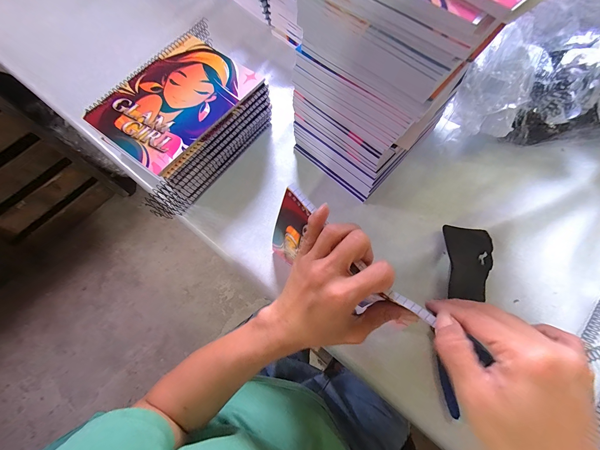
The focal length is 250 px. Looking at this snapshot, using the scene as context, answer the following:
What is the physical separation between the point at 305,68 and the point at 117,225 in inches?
52.82

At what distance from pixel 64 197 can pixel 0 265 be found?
1.161 ft

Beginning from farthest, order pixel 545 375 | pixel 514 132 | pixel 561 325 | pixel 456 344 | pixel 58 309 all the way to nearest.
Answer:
pixel 58 309 → pixel 514 132 → pixel 561 325 → pixel 456 344 → pixel 545 375

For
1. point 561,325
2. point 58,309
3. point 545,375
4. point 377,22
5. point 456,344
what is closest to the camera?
point 545,375

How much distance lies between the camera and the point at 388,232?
0.37 m

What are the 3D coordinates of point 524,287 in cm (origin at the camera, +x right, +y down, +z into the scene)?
(30.3, 8.4, 34.3)

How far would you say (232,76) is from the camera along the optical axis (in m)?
0.36

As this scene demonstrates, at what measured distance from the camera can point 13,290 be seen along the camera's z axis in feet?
3.49

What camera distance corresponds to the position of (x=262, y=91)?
36.3 centimetres

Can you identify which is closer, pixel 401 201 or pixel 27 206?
pixel 401 201

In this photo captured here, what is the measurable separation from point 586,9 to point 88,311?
1.67 metres

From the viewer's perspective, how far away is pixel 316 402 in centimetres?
38.4

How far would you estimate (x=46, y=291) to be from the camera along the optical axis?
1125 millimetres

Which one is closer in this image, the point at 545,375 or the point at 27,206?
the point at 545,375

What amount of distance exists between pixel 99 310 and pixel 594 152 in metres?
1.55

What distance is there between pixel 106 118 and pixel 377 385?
1.544 feet

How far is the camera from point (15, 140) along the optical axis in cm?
91.5

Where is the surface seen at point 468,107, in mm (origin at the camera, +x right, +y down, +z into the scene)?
(249, -173, 375)

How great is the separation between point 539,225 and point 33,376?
161.1 cm

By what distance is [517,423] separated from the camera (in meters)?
0.14

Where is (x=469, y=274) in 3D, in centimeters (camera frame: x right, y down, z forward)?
(22.0, 6.4, 33.0)

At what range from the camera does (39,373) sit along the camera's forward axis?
98.4cm
